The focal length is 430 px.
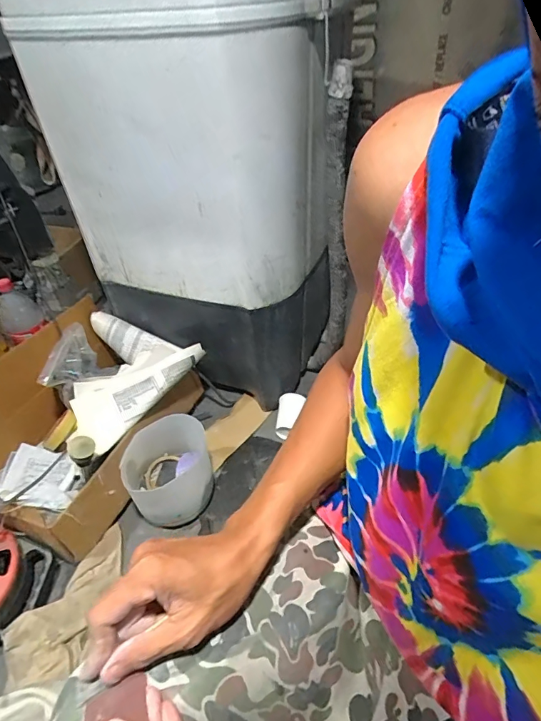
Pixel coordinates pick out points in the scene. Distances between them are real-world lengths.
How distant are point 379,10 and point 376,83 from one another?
0.151 meters

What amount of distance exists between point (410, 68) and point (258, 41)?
752 mm

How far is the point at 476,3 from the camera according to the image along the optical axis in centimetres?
100.6

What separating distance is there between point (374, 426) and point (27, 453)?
0.859 m

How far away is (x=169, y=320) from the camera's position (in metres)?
0.984

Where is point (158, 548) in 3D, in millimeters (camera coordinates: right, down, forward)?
(-89, 149, 336)

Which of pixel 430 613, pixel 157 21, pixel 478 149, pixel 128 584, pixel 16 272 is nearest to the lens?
pixel 478 149

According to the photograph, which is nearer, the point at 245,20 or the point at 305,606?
the point at 305,606

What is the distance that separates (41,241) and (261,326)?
523 mm

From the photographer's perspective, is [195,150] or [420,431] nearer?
[420,431]

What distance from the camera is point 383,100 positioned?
117.7cm

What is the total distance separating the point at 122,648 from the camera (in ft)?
1.007

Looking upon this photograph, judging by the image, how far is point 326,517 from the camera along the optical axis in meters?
0.437

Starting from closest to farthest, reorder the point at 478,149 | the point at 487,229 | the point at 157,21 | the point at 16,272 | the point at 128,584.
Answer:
the point at 487,229 < the point at 478,149 < the point at 128,584 < the point at 157,21 < the point at 16,272

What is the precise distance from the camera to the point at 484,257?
176 millimetres

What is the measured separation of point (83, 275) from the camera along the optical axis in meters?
1.330

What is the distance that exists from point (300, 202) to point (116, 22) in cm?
36.7

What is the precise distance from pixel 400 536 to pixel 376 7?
1264 mm

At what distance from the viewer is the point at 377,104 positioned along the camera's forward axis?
3.897 ft

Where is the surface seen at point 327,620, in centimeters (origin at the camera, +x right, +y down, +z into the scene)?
(5.2, 23.5, 38.0)

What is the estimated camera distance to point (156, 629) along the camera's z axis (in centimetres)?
31.4

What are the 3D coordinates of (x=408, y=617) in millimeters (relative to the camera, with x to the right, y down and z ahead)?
(93, 174, 285)

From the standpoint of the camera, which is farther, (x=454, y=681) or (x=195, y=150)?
(x=195, y=150)
